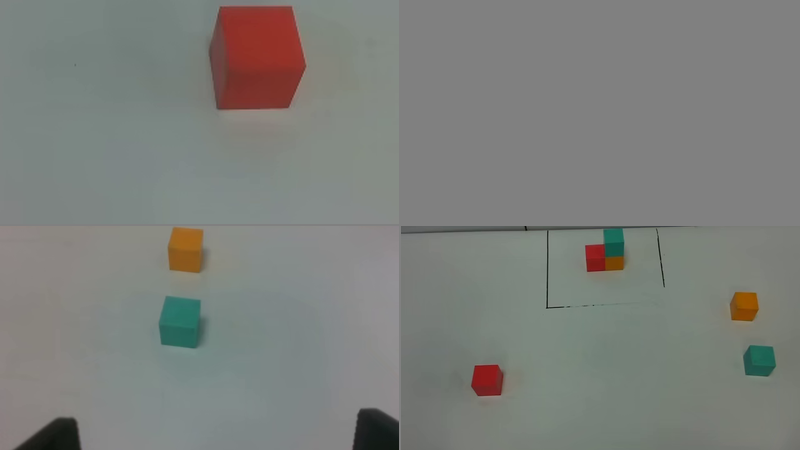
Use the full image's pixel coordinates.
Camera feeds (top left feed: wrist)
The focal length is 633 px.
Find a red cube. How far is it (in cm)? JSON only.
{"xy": [259, 58], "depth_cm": 33.2}
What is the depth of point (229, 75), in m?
0.334
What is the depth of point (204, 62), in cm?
37.7
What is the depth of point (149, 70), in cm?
37.1
